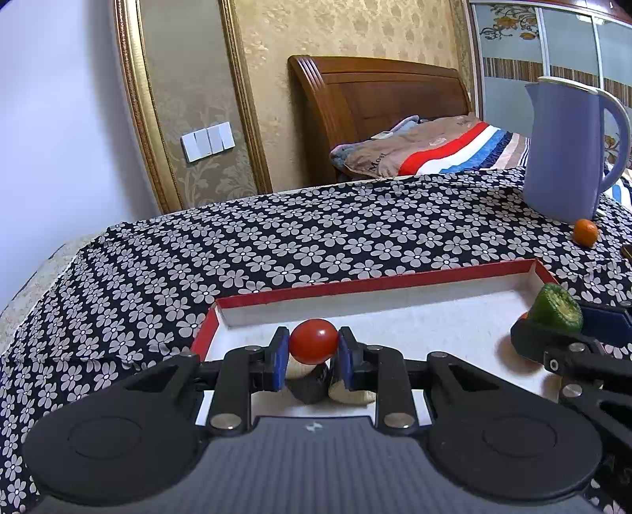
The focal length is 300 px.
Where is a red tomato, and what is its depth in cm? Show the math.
Pixel: (314, 341)
Opposite edges: (314, 318), (314, 365)
Size in pixels = 365 - 318 = 47 px
Actual size: about 2.3 cm
Depth = focal length * actual size / size in pixels = 300 * 2.3 / 47 = 14.7 cm
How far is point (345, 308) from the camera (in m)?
0.260
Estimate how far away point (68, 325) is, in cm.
30.7
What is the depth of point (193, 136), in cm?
81.8
